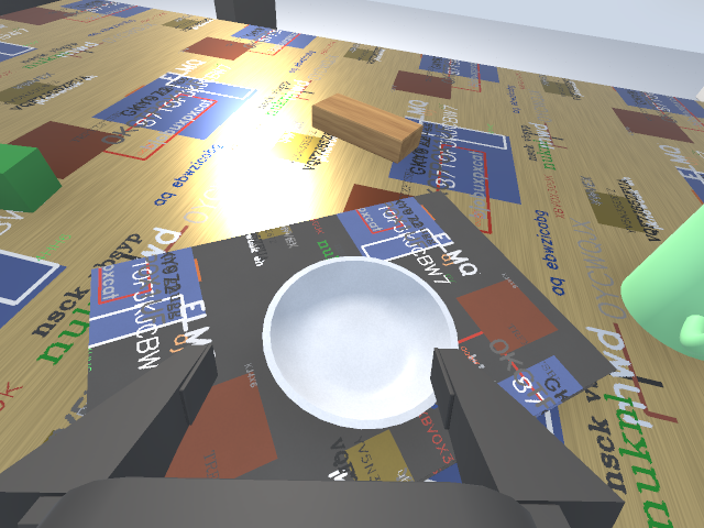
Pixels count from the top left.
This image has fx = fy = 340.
### Find the distance between the book located at (245, 392) and the camera. [millimeters]
Approx. 140 mm.

### Who is nearer to the camera, the block located at (24, 178) or point (249, 372)?
Point (249, 372).

### Work out how far the bowl located at (356, 341) is from the book located at (245, 392). [millimeters]
Approx. 51 mm.

### Depth reading at the bowl located at (356, 341)? [millimeters]
Approx. 156 mm.

